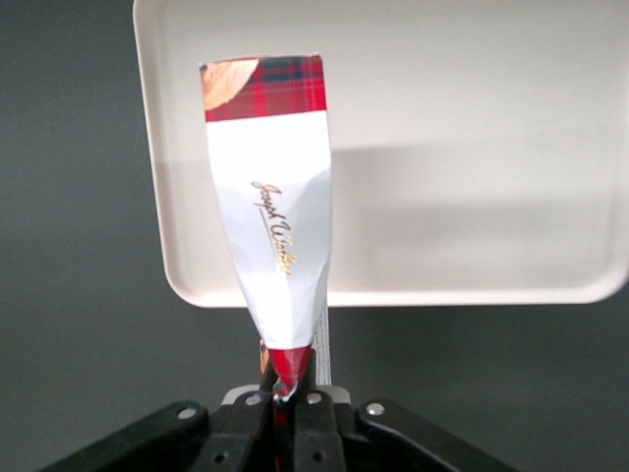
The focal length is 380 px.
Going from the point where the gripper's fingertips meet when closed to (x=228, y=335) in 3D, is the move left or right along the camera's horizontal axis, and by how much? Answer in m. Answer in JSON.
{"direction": "left", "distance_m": 0.072}

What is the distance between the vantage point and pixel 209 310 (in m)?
0.358

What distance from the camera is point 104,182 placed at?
0.342 metres

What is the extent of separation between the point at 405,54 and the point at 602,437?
386 millimetres

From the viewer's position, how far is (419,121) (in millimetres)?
305

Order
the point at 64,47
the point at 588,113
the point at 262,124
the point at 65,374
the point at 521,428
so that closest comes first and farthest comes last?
the point at 262,124 → the point at 588,113 → the point at 64,47 → the point at 521,428 → the point at 65,374

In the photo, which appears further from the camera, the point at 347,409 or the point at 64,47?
the point at 64,47

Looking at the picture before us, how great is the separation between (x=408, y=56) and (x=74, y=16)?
0.277m

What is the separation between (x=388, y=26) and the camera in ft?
0.961

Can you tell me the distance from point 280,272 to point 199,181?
0.242m

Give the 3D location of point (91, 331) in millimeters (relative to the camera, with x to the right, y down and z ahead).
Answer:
(-223, 90, 374)

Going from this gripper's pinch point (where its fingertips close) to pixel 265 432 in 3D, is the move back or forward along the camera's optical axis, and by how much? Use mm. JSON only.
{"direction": "back", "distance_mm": 59}

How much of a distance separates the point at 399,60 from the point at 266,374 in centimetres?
26.2

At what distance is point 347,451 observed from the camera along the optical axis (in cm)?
10.6

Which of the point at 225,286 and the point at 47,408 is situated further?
the point at 47,408

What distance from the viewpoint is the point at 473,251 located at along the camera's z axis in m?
0.324

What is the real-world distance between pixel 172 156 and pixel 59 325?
0.687ft

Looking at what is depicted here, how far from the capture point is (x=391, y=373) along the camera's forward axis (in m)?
0.351

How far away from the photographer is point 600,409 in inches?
13.71

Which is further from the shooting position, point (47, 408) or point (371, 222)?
point (47, 408)

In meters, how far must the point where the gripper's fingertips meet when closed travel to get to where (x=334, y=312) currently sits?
0.184

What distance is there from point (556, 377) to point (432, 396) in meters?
0.113

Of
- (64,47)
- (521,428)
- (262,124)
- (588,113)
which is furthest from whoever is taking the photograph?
(521,428)

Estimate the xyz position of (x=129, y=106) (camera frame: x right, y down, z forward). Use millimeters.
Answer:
(-162, -116, 326)

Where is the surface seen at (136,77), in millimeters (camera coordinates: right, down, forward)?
(-153, -139, 320)

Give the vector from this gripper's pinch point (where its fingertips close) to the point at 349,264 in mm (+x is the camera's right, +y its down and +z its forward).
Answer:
(40, -32, 173)

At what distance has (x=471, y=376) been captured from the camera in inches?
13.72
